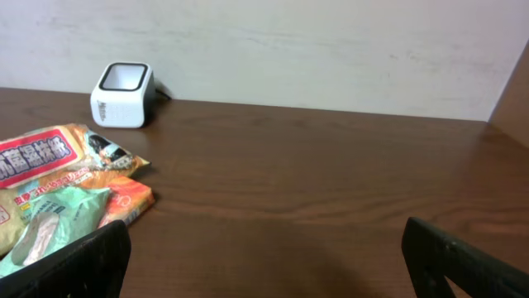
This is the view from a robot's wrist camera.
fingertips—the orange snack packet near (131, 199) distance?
about 24.4 cm
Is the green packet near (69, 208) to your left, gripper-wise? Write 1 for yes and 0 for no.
1
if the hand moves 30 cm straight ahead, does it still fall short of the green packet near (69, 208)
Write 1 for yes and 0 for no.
0
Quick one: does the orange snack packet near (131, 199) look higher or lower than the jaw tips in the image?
higher
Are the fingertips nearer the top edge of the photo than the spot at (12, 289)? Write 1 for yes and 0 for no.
1
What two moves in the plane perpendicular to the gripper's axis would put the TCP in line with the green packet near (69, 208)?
18.0 cm to the left, 8.2 cm down
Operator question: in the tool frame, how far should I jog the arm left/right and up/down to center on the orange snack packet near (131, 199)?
14.4 cm to the left, 10.1 cm down
